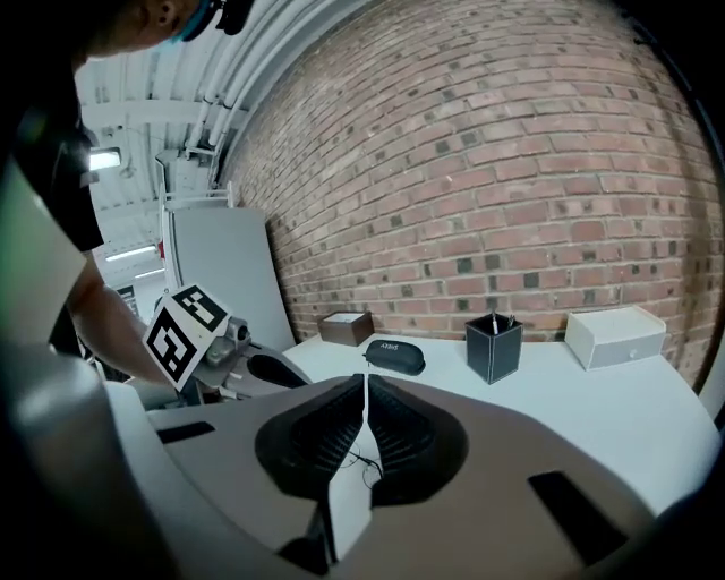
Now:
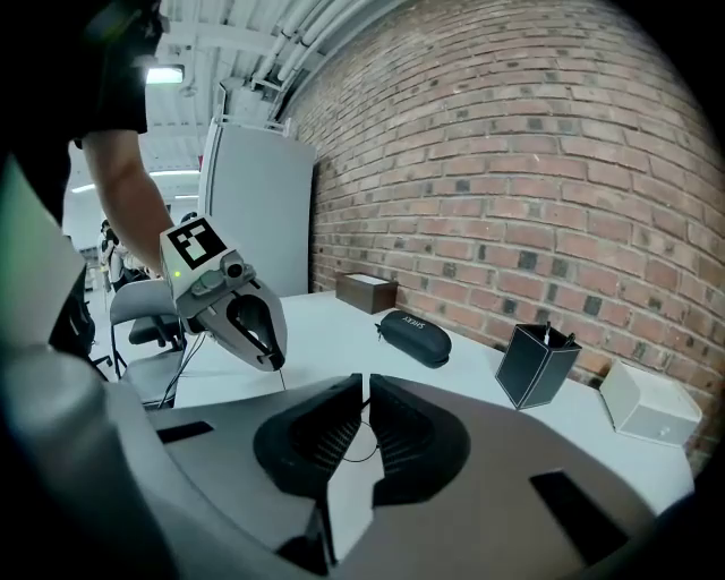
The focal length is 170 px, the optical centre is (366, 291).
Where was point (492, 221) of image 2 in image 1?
[427, 243]
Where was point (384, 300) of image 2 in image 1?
[364, 330]
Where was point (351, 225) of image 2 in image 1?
[315, 273]
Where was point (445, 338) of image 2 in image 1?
[417, 350]
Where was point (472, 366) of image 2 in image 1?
[449, 361]
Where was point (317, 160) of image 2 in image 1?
[267, 219]
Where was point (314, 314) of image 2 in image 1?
[309, 360]
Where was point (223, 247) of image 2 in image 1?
moved
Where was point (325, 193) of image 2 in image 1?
[283, 248]
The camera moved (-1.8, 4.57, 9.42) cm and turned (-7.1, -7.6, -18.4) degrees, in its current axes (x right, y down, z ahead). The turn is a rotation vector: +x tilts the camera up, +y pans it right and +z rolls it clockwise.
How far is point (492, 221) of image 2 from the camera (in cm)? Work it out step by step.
In image 1: (427, 243)
Lens distortion: too large to triangulate
Depth by eye ≈ 35.1 cm
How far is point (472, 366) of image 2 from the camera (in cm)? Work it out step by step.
In image 1: (449, 361)
Lens distortion: too large to triangulate
Depth by eye ≈ 30.9 cm
